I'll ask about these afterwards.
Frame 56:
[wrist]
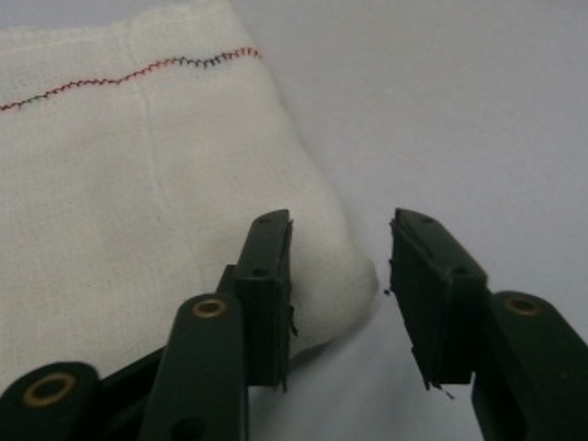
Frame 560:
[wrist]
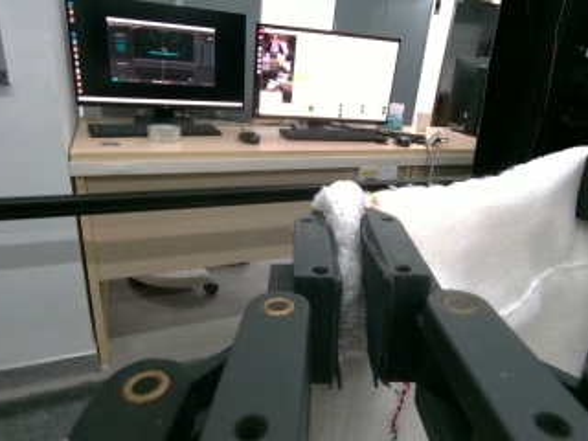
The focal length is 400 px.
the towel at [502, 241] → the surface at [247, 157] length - 1183 millimeters
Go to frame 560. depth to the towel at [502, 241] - 121 millimeters
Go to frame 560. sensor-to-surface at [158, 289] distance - 1807 millimeters
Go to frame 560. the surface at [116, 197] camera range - 868 millimeters
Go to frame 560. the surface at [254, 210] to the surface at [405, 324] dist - 1334 millimeters
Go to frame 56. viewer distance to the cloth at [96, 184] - 130 millimeters
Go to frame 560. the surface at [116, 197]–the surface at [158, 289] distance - 1030 millimeters
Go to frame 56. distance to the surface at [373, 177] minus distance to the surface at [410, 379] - 30 millimeters
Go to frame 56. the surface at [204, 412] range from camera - 48 millimeters
